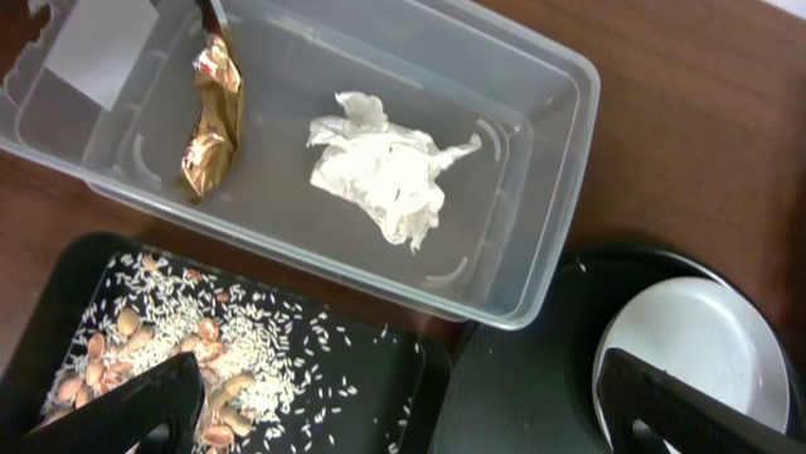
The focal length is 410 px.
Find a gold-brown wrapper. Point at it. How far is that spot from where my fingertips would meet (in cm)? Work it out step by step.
Where the fingertips would meet: pixel (399, 373), depth ≈ 9.5 cm
Gold-brown wrapper: pixel (210, 151), depth ≈ 28.9 cm
Forward = object depth - fingertip depth = 28.9 - 9.5 = 19.4 cm
Right of the fingertips ≈ -13.6 cm
Down from the fingertips ≈ -8.8 cm
Total distance = sqrt(forward^2 + right^2 + down^2) = sqrt(19.4^2 + (-13.6)^2 + (-8.8)^2) = 25.3 cm
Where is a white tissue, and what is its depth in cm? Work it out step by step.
Location: (382, 163)
Opposite edges: (313, 122), (443, 194)
Size in pixels = sqrt((443 - 313)^2 + (194 - 122)^2) = 149 px
Actual size ≈ 11.0 cm
Distance from the camera = focal length * actual size / size in pixels = 410 * 11.0 / 149 = 30.3 cm
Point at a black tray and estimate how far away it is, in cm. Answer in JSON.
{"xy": [396, 366], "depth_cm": 32.7}
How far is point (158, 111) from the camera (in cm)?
31.8
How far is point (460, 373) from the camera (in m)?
0.335
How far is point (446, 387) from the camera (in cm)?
31.9
